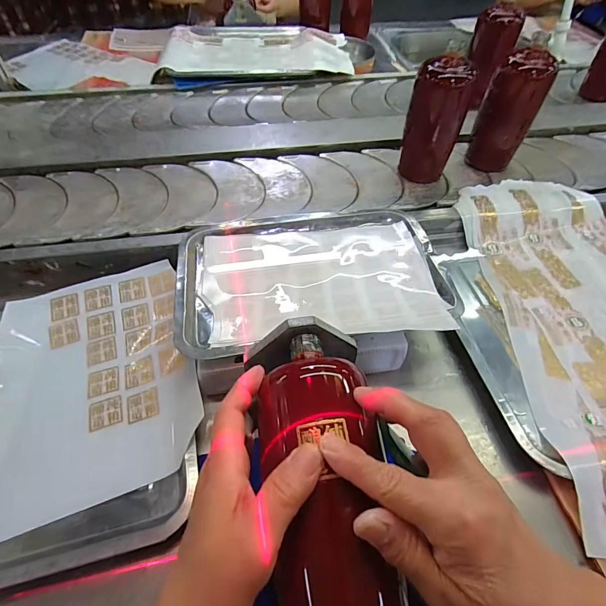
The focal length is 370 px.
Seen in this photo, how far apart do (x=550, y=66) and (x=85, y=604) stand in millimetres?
808

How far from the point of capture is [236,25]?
3.095ft

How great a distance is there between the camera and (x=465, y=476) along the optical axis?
0.196m

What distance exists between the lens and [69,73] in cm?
93.4

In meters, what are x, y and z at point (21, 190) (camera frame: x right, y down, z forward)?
(-0.438, -0.176, 0.579)

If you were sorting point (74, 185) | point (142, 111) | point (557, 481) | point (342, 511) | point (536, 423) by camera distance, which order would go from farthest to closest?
point (142, 111) → point (74, 185) → point (536, 423) → point (557, 481) → point (342, 511)

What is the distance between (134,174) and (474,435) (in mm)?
610

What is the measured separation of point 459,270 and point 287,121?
454 millimetres

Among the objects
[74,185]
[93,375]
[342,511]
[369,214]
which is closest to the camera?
[342,511]

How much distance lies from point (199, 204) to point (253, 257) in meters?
0.173

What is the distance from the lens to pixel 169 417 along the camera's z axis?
36.2cm

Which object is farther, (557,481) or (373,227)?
(373,227)

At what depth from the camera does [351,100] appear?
2.681 ft

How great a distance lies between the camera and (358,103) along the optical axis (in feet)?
2.674

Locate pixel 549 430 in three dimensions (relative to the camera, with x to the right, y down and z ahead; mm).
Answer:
(239, 123, 360)

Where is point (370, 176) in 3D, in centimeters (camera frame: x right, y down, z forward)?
(11.4, -21.4, 62.9)

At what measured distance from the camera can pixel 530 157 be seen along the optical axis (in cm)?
68.8

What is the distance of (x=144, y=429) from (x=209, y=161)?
0.458 m

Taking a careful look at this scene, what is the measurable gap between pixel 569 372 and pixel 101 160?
725mm

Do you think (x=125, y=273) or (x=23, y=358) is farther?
(x=125, y=273)

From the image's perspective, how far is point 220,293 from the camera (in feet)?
1.369

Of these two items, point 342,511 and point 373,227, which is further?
point 373,227

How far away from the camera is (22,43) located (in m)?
1.015
